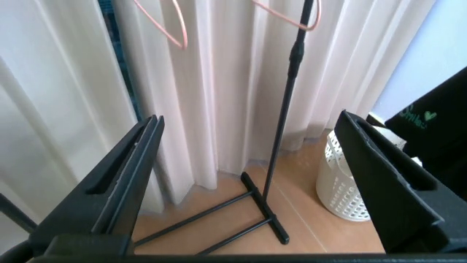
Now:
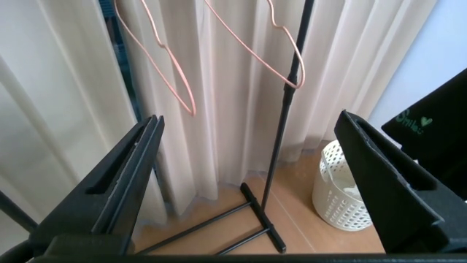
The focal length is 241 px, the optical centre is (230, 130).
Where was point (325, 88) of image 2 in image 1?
[331, 70]
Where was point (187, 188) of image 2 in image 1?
[185, 179]
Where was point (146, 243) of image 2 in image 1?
[141, 234]
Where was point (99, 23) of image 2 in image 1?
out of view
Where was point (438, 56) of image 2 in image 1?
[451, 36]
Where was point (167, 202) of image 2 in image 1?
[164, 192]
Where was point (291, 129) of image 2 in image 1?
[294, 115]
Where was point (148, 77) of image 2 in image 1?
[140, 44]
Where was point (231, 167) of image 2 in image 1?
[231, 155]
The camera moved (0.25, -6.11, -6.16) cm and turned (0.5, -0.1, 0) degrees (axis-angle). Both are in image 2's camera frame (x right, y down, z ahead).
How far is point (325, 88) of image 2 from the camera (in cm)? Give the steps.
Same point in image 1: (331, 70)
Lens distortion: small
With the camera's turn undone = (331, 70) rotated by (-0.5, 0.1, 0) degrees = (331, 72)
Shift in y = 72 - 88 = -16 px
Pixels from centre = 72 - 130 = -58 px
Depth = (focal length * move down - pixels from centre * move ahead) / shift = (241 * (-6.11) - (-58) * (-6.16)) / (-16) = (-1472.51 - 357.28) / (-16) = -1829.79 / (-16) = 114.4 cm
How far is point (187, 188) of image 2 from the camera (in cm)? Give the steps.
Same point in image 1: (185, 179)
Lens distortion: small
With the camera's turn undone = (185, 179) rotated by (-0.5, 0.1, 0) degrees = (185, 181)
Shift in y = 181 - 188 = -7 px, too small to triangulate
Depth by eye ~ 114.6 cm
